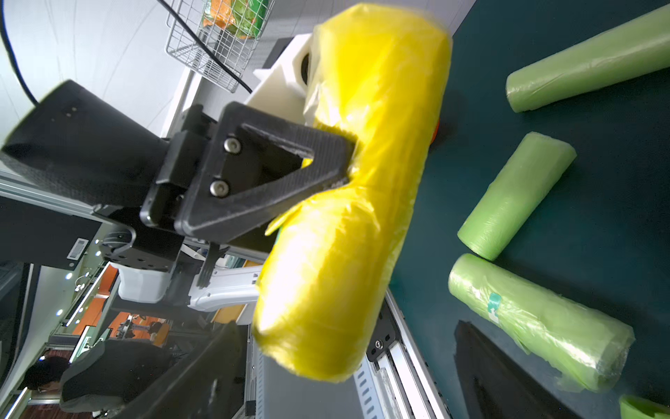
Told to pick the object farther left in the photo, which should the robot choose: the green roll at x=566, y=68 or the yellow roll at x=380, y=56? The yellow roll.
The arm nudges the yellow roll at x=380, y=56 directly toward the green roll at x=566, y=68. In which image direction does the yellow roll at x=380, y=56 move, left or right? Right.
